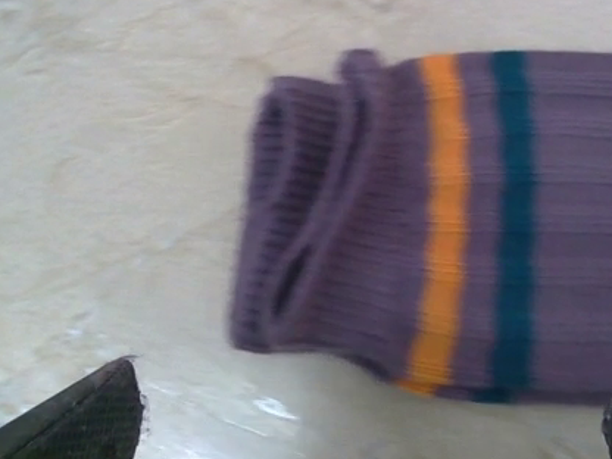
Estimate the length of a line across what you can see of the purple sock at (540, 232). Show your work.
True size ≈ 9.7 cm
Endpoints: (537, 398), (544, 51)
Size in the image = √((544 - 537)² + (398 - 51)²) = 347 px
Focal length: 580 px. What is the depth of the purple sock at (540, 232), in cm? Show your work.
Depth = focal length × true size / size in the image = 580 × 9.7 / 347 = 16.2 cm
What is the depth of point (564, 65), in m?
0.17
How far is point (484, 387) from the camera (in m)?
0.15
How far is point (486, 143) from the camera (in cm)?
15.9
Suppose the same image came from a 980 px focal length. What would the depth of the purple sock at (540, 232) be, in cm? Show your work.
Depth = focal length × true size / size in the image = 980 × 9.7 / 347 = 27.4 cm
